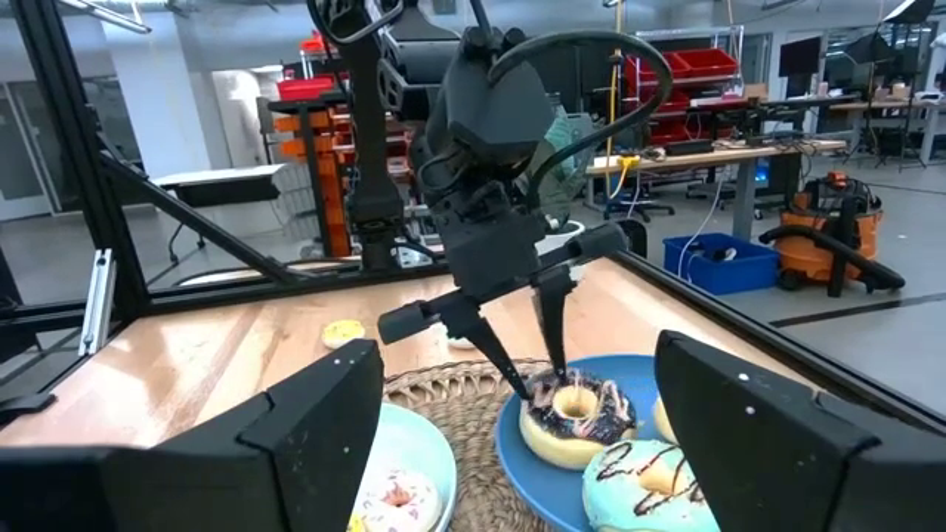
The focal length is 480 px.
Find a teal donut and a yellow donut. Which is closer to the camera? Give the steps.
Teal donut: pixel (625, 509), depth ≈ 24.5 cm
Yellow donut: pixel (333, 334), depth ≈ 55.1 cm
Compare the depths: 24.5 < 55.1
Answer: teal donut
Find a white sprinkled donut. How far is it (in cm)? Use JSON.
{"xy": [399, 507], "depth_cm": 28.0}
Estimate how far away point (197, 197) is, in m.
2.660
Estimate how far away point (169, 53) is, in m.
4.206
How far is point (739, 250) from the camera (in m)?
2.721
